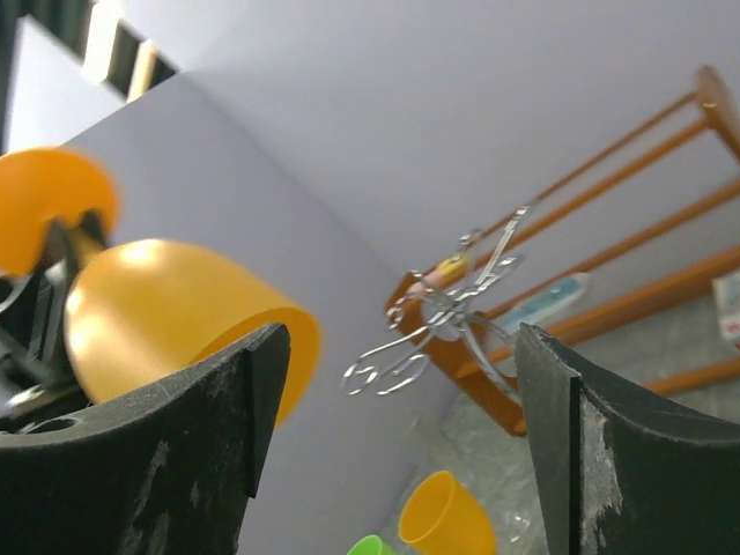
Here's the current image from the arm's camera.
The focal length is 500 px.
Robot, how far forward along the gripper's pointing direction is the yellow-orange round cup near (443, 523) from your fingertips?
Answer:
I'd say 2.1in.
Based on this wrist cam shot, is the yellow-orange round cup near (443, 523) left of where the TCP is now?
Answer:
Nope
